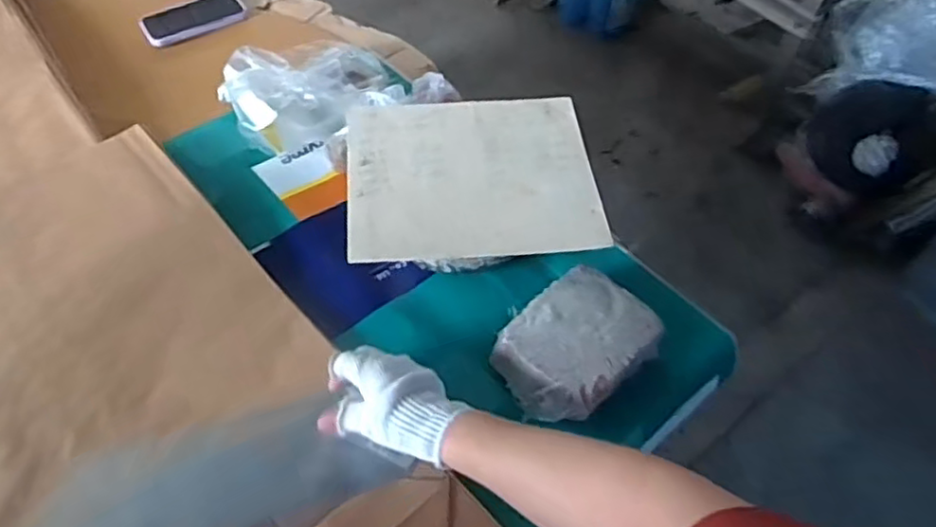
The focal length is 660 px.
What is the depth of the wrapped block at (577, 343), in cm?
68.4
